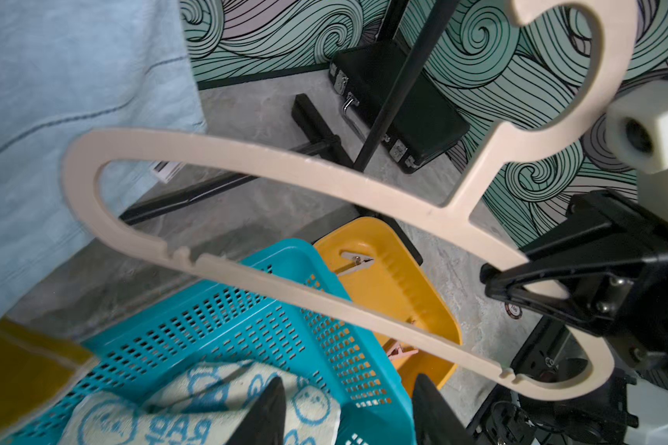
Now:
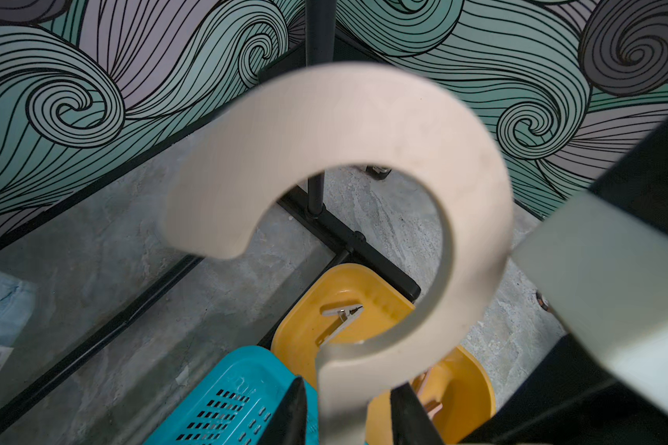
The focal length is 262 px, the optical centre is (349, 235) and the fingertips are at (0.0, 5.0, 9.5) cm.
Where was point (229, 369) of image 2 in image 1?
[282, 250]
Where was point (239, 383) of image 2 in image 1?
[286, 266]
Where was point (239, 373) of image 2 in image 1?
[287, 258]
